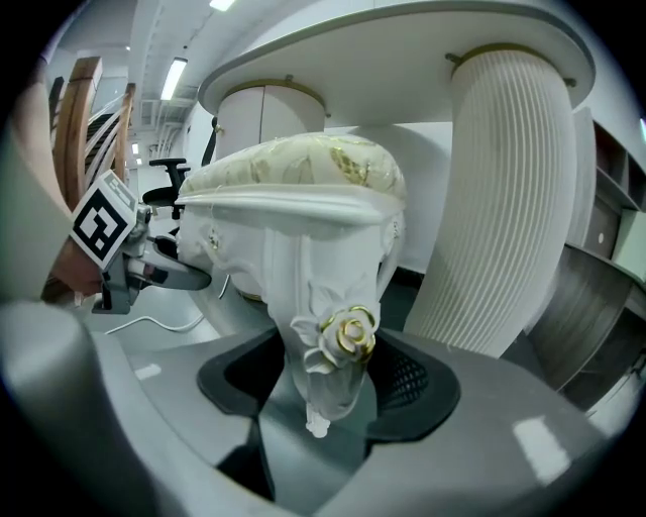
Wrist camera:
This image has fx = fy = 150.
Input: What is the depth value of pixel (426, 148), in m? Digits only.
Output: 0.507
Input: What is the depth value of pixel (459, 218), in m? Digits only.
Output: 0.255
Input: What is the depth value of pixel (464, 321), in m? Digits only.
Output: 0.231
